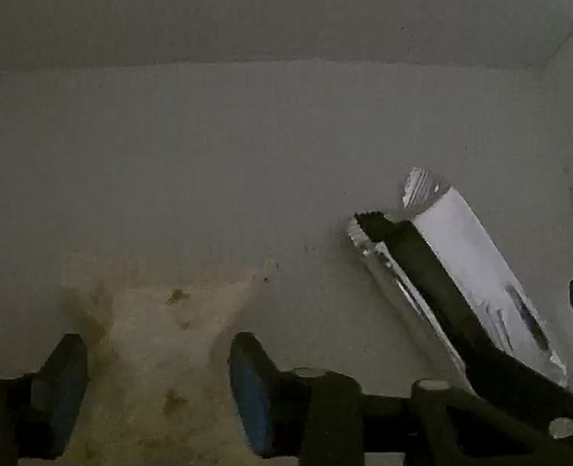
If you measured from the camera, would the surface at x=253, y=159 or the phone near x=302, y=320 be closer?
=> I don't see a phone.
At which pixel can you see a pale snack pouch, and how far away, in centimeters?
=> x=166, y=360, 15.7 centimeters
